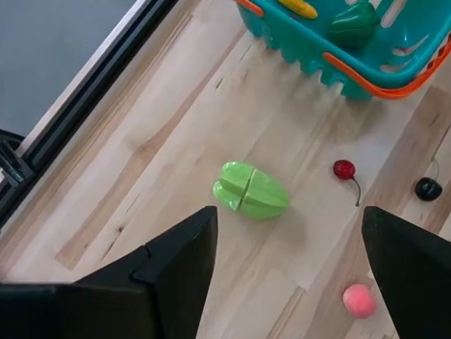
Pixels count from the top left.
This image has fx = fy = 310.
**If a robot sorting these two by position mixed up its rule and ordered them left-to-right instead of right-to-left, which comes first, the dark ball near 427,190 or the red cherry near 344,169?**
The red cherry.

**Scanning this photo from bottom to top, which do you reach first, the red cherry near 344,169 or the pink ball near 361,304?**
The pink ball.

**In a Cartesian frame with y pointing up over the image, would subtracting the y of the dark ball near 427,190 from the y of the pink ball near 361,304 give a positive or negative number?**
Negative.

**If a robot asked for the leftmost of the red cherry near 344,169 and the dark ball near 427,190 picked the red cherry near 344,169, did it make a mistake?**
No.

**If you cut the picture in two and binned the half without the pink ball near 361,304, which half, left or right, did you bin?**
Left.

